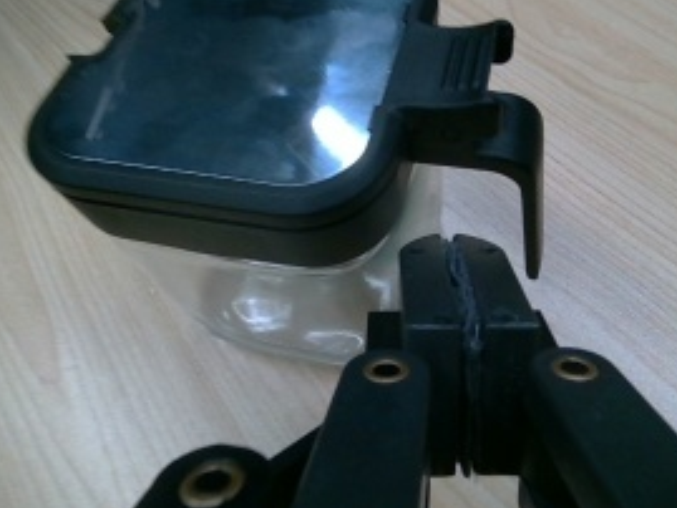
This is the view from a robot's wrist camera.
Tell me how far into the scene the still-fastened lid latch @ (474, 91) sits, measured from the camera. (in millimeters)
roughly 97 millimeters
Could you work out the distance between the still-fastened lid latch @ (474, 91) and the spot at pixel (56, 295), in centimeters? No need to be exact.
roughly 16 centimeters
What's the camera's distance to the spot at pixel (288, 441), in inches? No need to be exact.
roughly 6 inches
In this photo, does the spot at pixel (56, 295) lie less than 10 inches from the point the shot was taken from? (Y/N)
Y
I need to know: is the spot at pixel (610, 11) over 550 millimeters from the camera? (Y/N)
N
